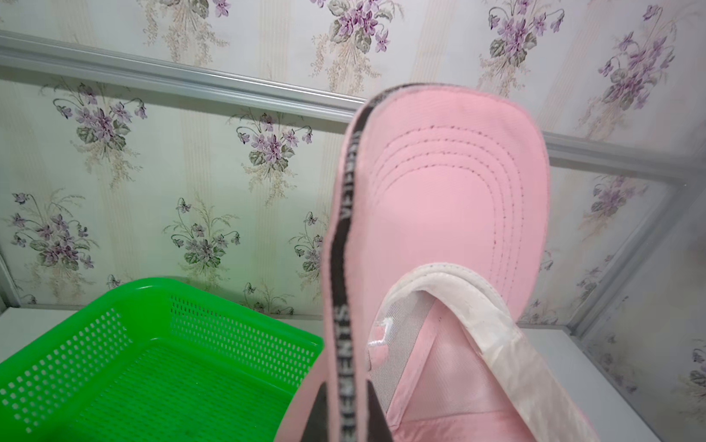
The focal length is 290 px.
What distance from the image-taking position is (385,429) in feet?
0.23

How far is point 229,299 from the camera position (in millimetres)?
562

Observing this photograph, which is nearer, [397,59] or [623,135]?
[397,59]

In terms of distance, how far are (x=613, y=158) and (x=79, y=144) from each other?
2.740ft

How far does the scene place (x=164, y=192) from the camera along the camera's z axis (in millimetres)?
463

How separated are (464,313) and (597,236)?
2.109 ft

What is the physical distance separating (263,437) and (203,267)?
0.29 metres

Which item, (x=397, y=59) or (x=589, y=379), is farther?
(x=589, y=379)

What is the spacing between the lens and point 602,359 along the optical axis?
0.69m

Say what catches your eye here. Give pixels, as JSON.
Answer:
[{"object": "black lettered band", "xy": [345, 332]}]

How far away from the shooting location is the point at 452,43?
0.42 metres

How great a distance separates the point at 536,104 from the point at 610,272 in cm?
44.8

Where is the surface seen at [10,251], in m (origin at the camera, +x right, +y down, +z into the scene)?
(-0.566, 0.048, 0.466)

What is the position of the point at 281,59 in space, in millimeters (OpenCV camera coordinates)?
(-100, -208, 404)

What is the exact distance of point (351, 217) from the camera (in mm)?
64

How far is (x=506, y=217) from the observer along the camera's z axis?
0.15m

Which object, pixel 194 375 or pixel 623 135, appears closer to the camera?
pixel 194 375

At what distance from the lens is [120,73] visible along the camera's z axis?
13.50 inches
